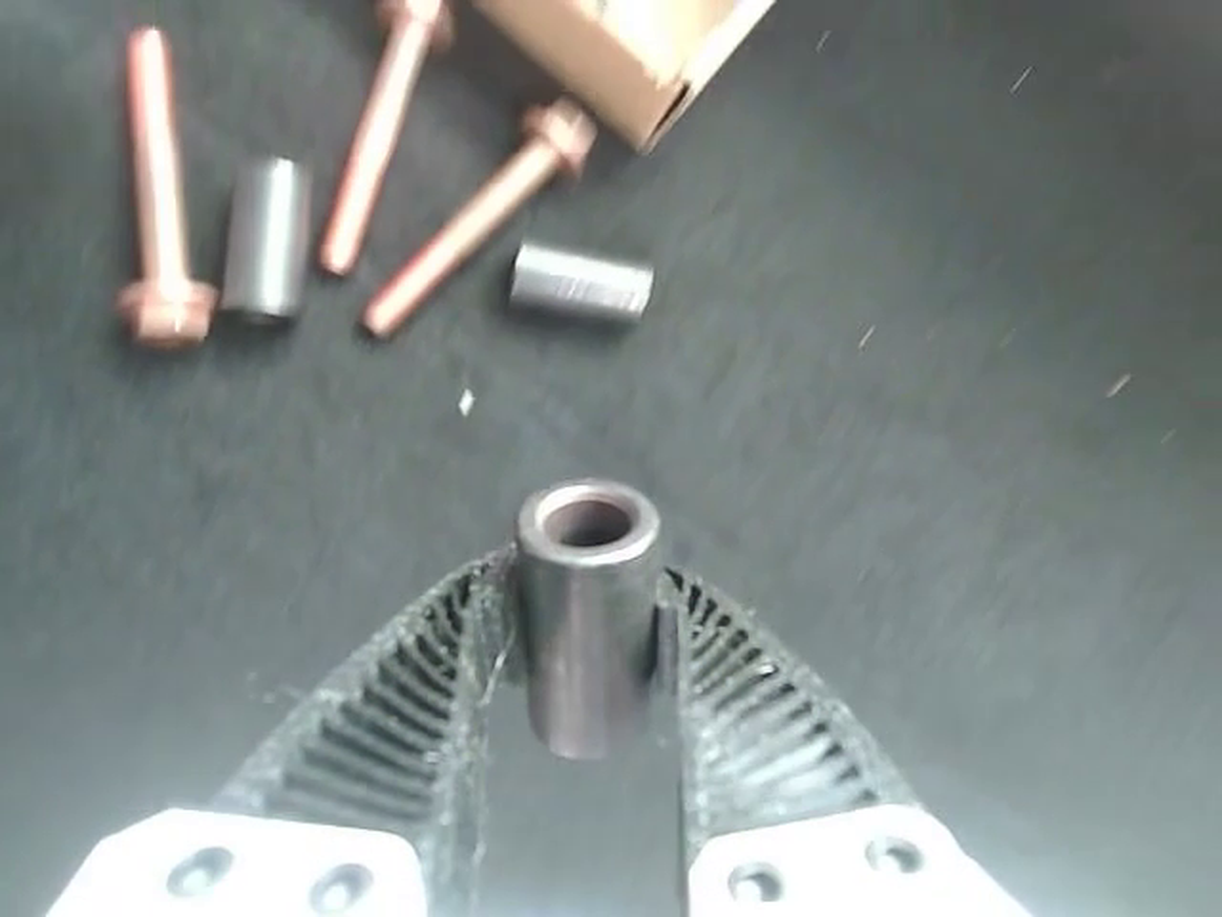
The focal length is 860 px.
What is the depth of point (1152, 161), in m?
0.311
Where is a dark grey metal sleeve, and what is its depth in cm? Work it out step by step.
Pixel: (587, 650)
Opposite edges: (589, 480), (589, 759)
Size in pixels = 759 − 480 = 279 px
Real size ≈ 4.1 cm
Depth = focal length × real size ÷ size in pixels = 860 × 4.1 ÷ 279 = 12.6 cm
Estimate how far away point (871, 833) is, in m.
0.077
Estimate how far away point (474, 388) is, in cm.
23.6
